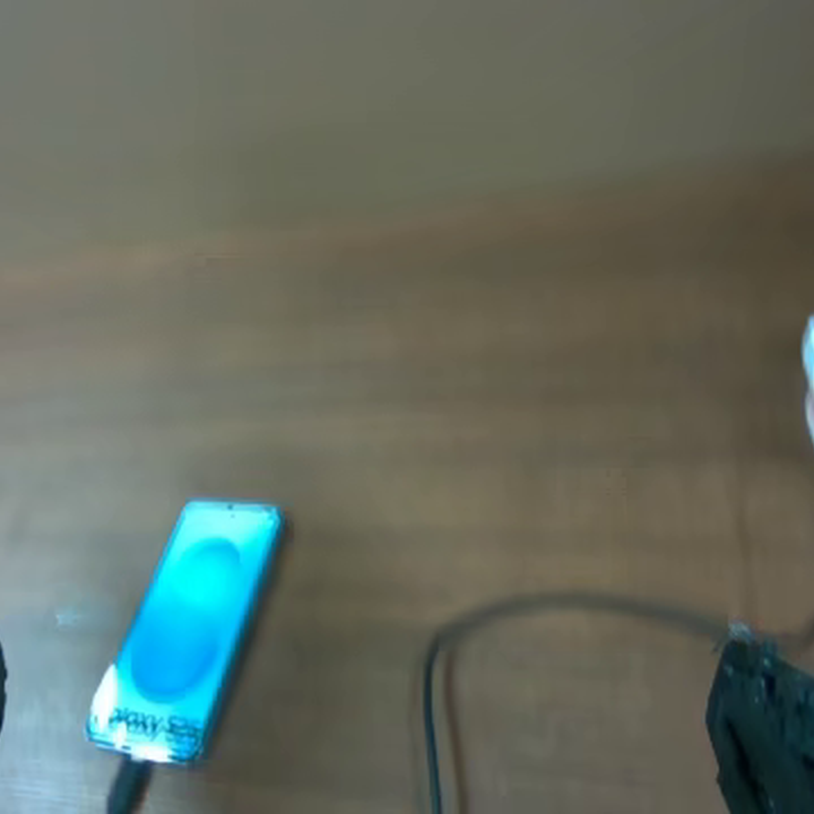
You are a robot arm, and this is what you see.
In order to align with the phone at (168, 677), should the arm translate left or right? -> left
